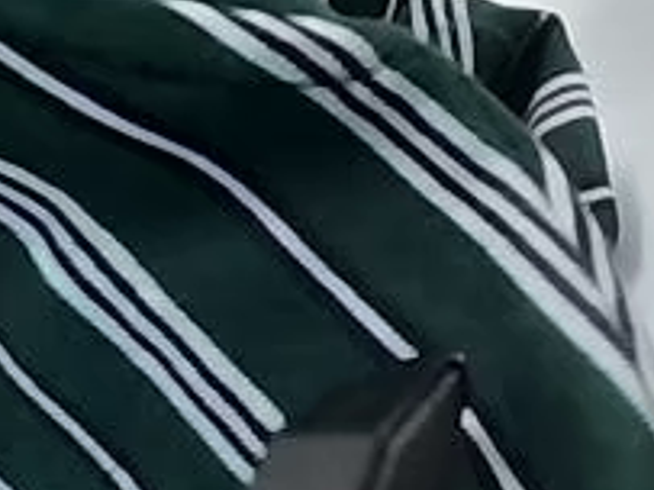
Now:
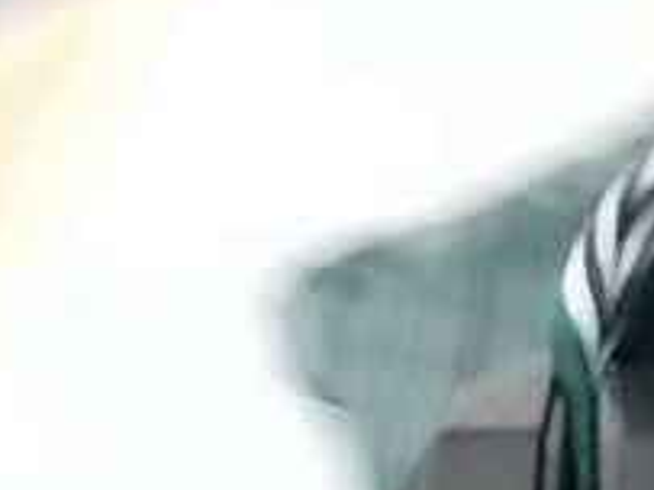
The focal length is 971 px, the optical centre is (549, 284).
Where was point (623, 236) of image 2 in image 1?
moved
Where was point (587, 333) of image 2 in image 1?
moved
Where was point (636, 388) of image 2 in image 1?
on the gripper
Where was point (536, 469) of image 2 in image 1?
on the gripper
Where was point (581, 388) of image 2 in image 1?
on the gripper
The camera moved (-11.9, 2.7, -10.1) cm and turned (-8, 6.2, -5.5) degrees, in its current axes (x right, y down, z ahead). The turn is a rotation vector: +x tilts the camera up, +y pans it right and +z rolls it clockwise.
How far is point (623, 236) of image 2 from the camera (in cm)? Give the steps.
Match in image 1: it moved, so can't triangulate
Depth by eye ≈ 8.7 cm
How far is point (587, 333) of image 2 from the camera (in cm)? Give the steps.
Match in image 1: it moved, so can't triangulate
Depth by eye ≈ 8.6 cm
